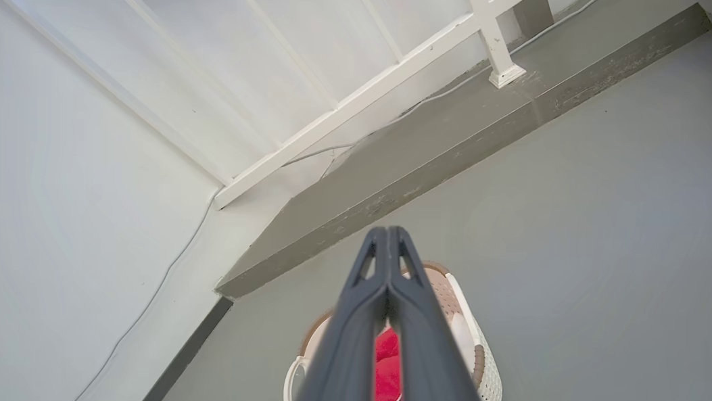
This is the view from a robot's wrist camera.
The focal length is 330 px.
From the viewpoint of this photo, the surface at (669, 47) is 64.6 centimetres away.
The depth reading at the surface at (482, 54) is 101.6 centimetres.
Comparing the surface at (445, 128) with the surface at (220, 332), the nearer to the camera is the surface at (445, 128).
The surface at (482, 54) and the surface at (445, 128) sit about 34.2 centimetres from each other.
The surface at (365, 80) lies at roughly 108.8 centimetres from the camera.
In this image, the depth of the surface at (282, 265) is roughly 100.5 centimetres.
